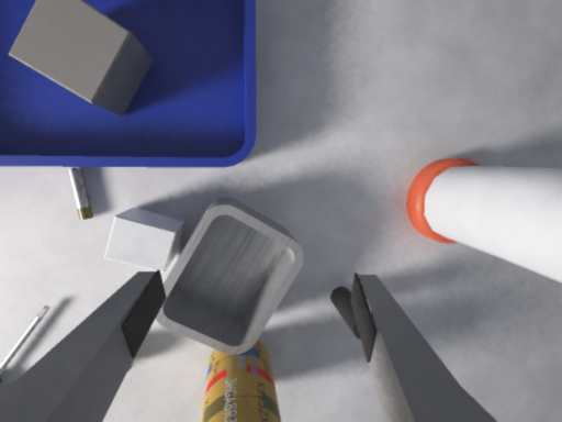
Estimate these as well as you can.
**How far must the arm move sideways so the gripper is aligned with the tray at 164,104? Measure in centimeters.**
9.9 cm to the left

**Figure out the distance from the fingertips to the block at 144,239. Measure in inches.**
6.3 in

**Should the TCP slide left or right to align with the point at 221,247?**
left

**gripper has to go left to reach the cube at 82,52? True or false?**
true

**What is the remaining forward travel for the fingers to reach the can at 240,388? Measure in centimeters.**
6.1 cm

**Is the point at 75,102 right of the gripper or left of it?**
left

